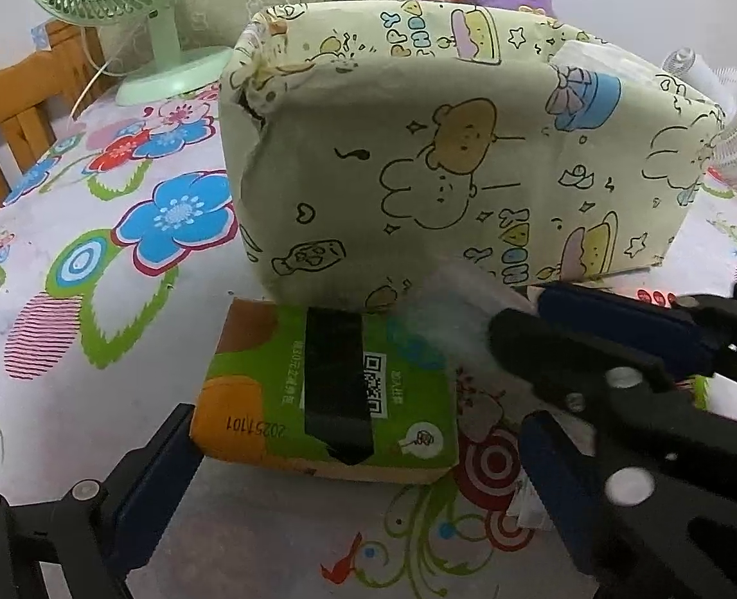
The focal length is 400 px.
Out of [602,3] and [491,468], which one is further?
[602,3]

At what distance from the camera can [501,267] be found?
144 mm

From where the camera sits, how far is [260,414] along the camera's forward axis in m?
0.097

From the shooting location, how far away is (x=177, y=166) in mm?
246

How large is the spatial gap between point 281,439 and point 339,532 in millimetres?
39

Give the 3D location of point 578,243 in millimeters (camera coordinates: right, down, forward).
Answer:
(85, -22, 143)

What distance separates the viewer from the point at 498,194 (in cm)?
11.6

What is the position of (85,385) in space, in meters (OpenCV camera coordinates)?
(-0.121, 0.037, 0.135)

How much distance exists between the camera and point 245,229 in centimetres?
11.2

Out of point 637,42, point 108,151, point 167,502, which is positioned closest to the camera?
point 167,502

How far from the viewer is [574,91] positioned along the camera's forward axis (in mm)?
90

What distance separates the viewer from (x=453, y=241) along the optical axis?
127 millimetres

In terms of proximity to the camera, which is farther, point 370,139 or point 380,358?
point 380,358

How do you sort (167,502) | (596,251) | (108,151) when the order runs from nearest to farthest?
1. (167,502)
2. (596,251)
3. (108,151)

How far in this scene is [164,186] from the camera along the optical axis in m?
0.230

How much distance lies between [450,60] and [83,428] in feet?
0.582

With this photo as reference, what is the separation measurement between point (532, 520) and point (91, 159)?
394 millimetres

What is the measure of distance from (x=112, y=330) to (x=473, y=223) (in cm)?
15.9

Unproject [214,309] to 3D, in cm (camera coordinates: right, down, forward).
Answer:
(-6.6, 0.4, 16.2)

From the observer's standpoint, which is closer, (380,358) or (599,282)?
(380,358)

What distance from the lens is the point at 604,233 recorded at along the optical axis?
14.1 cm

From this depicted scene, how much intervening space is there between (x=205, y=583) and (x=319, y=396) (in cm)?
7.3

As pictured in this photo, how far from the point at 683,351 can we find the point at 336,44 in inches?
8.69
